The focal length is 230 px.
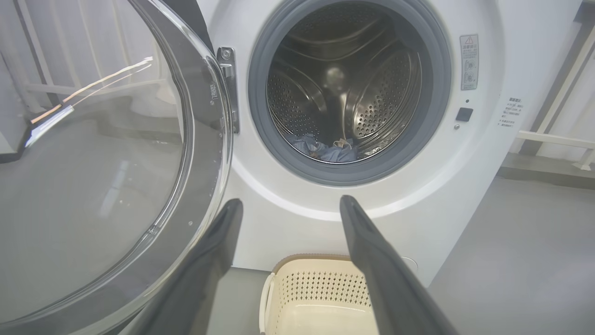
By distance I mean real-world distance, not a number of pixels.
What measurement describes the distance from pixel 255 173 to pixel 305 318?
363 millimetres

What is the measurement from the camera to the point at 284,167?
19.27 inches

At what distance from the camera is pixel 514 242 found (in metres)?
0.88

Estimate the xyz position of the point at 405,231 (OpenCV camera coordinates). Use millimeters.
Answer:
(239, 119, 502)

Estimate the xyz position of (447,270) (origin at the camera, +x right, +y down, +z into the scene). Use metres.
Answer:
(0.474, 0.293, 0.702)

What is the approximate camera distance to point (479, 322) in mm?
570

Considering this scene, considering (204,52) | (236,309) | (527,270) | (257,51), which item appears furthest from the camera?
(527,270)

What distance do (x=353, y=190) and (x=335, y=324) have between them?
0.32m

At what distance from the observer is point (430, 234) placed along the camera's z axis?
49.7 centimetres

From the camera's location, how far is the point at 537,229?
0.97 m

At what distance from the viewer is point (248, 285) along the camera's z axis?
580mm

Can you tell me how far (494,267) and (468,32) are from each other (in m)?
0.79

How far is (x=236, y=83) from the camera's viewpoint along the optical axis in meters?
0.39

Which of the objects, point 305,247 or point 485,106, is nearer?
point 485,106

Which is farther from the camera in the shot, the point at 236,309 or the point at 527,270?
the point at 527,270

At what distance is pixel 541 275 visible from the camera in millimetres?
732

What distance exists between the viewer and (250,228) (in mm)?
575

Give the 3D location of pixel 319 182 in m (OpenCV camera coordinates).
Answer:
(0.047, 0.009, 0.497)

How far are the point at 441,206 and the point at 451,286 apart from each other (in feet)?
1.21

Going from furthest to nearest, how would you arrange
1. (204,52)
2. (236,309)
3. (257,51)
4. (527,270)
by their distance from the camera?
(527,270) > (236,309) > (257,51) > (204,52)

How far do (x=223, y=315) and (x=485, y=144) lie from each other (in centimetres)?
63.3

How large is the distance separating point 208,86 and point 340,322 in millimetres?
565
